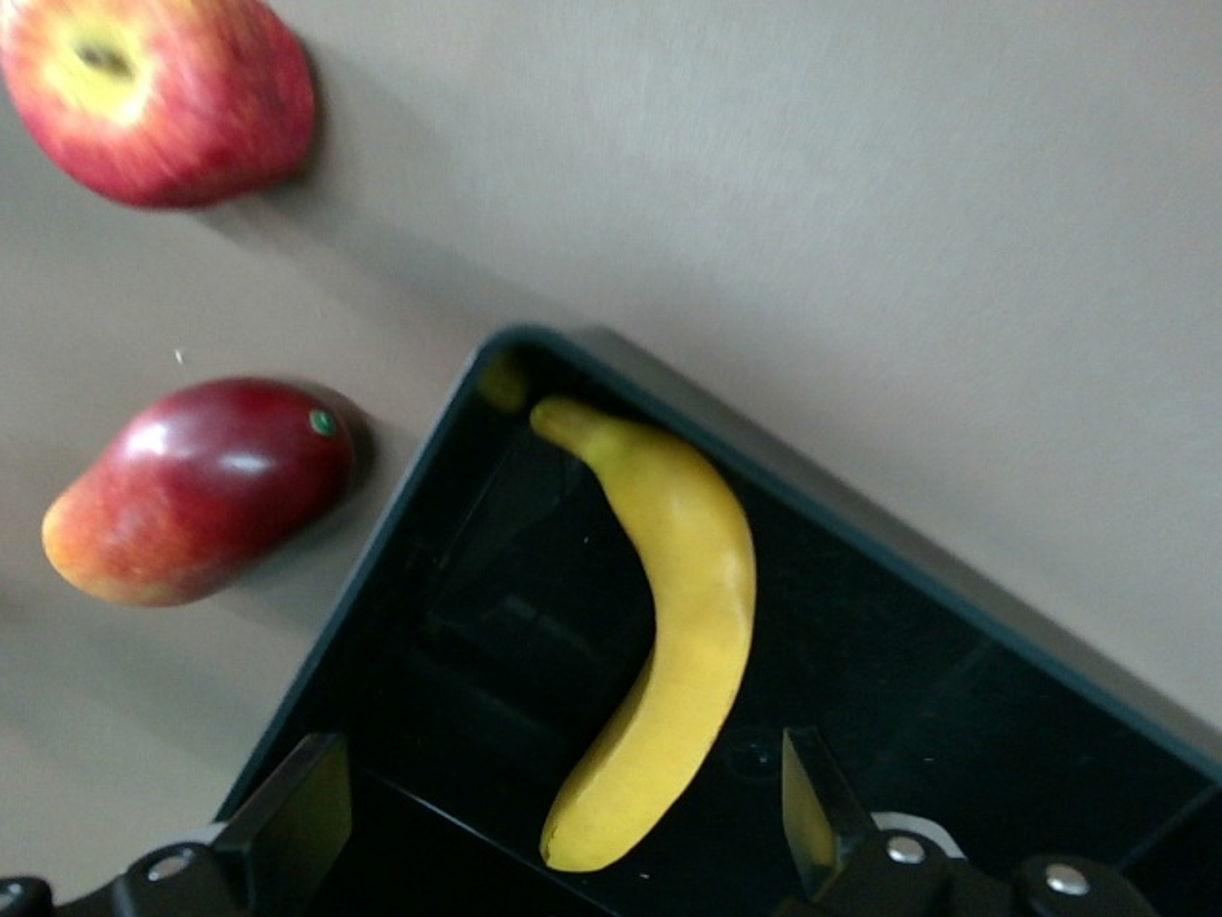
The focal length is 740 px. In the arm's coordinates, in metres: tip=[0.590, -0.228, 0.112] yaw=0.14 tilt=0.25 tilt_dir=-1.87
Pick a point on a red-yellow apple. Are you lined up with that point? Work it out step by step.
Red-yellow apple: pixel (163, 98)
Where the gripper would land: (623, 535)
Offset right in the picture ~ -0.117 m
Offset up in the picture ~ 0.146 m
Picture right, in the arm's axes = (cos(yaw), sin(yaw)) = (cos(0.14), sin(0.14)) = (0.990, 0.140)
Picture up, in the arm's axes = (-sin(yaw), cos(yaw)) = (-0.140, 0.990)
Move = offset right * picture right + offset up * picture up = -0.117 * (0.990, 0.140) + 0.146 * (-0.140, 0.990) = (-0.136, 0.128) m
Target = tip + move = (0.590, -0.228) + (-0.136, 0.128) = (0.454, -0.100) m
Distance to move = sqrt((-0.136)**2 + 0.128**2) = 0.187 m
Lined up (within 0.02 m)? 0.187 >= 0.02, so no
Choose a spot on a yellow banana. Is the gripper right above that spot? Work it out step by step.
Yellow banana: pixel (669, 633)
Where the gripper would land: (623, 535)
Offset right in the picture ~ 0.019 m
Offset up in the picture ~ -0.012 m
Picture right, in the arm's axes = (cos(yaw), sin(yaw)) = (cos(0.14), sin(0.14)) = (0.990, 0.140)
Picture up, in the arm's axes = (-sin(yaw), cos(yaw)) = (-0.140, 0.990)
Move = offset right * picture right + offset up * picture up = 0.019 * (0.990, 0.140) + (-0.012) * (-0.140, 0.990) = (0.020, -0.009) m
Target = tip + move = (0.590, -0.228) + (0.020, -0.009) = (0.610, -0.237) m
Distance to move = sqrt(0.020**2 + (-0.009)**2) = 0.022 m
Lined up (within 0.02 m)? 0.022 >= 0.02, so no
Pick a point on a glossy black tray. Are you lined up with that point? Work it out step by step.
Glossy black tray: pixel (955, 669)
Where the gripper would land: (623, 535)
Offset right in the picture ~ 0.125 m
Offset up in the picture ~ -0.051 m
Picture right, in the arm's axes = (cos(yaw), sin(yaw)) = (cos(0.14), sin(0.14)) = (0.990, 0.140)
Picture up, in the arm's axes = (-sin(yaw), cos(yaw)) = (-0.140, 0.990)
Move = offset right * picture right + offset up * picture up = 0.125 * (0.990, 0.140) + (-0.051) * (-0.140, 0.990) = (0.131, -0.033) m
Target = tip + move = (0.590, -0.228) + (0.131, -0.033) = (0.721, -0.261) m
Distance to move = sqrt(0.131**2 + (-0.033)**2) = 0.135 m
Lined up (within 0.02 m)? 0.135 >= 0.02, so no
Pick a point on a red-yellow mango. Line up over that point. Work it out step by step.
Red-yellow mango: pixel (201, 488)
Where the gripper would land: (623, 535)
Offset right in the picture ~ -0.126 m
Offset up in the picture ~ 0.035 m
Picture right, in the arm's axes = (cos(yaw), sin(yaw)) = (cos(0.14), sin(0.14)) = (0.990, 0.140)
Picture up, in the arm's axes = (-sin(yaw), cos(yaw)) = (-0.140, 0.990)
Move = offset right * picture right + offset up * picture up = -0.126 * (0.990, 0.140) + 0.035 * (-0.140, 0.990) = (-0.130, 0.017) m
Target = tip + move = (0.590, -0.228) + (-0.130, 0.017) = (0.460, -0.211) m
Distance to move = sqrt((-0.130)**2 + 0.017**2) = 0.131 m
Lined up before moving (within 0.02 m)? 0.131 >= 0.02, so no
